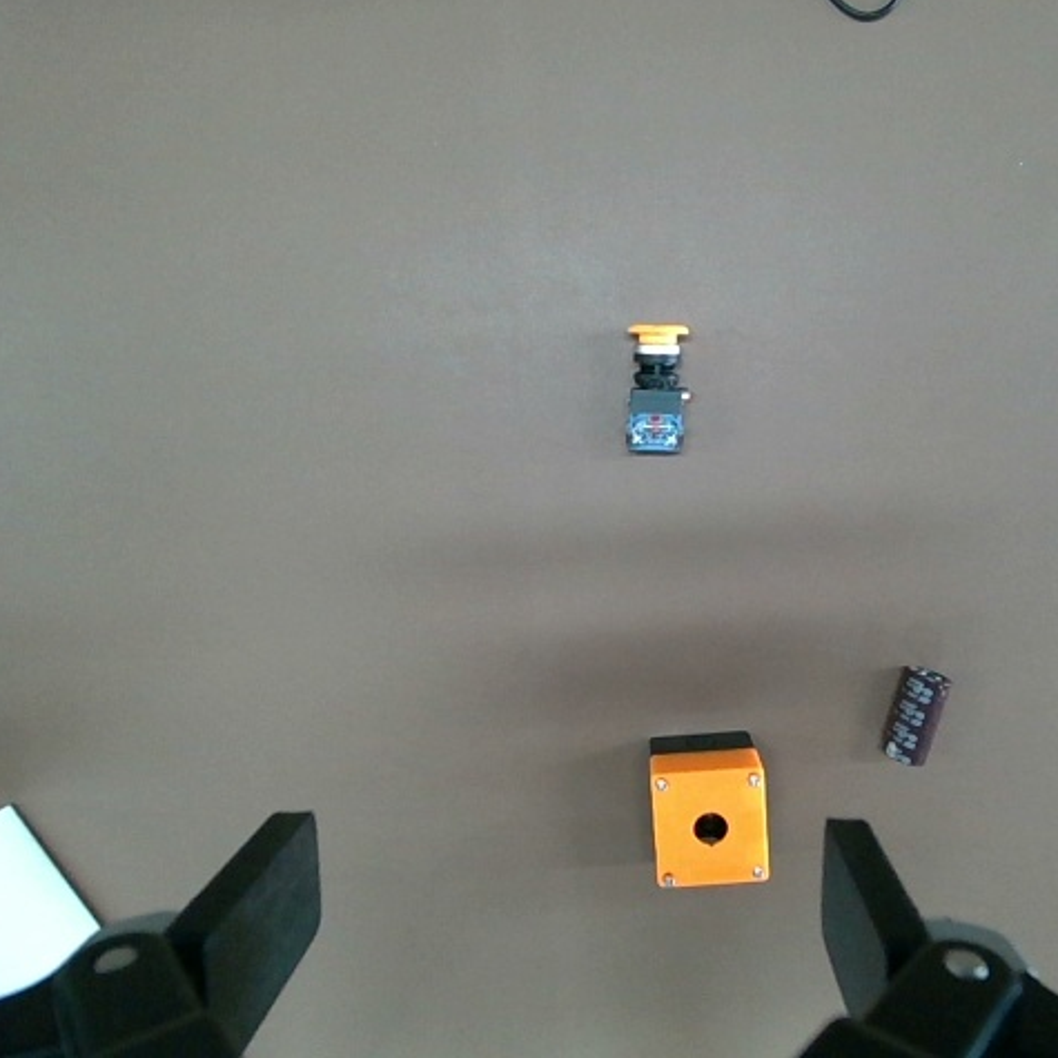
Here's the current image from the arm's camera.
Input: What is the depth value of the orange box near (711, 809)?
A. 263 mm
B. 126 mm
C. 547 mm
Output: C
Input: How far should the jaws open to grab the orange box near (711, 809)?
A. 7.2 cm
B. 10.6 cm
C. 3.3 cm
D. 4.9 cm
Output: A
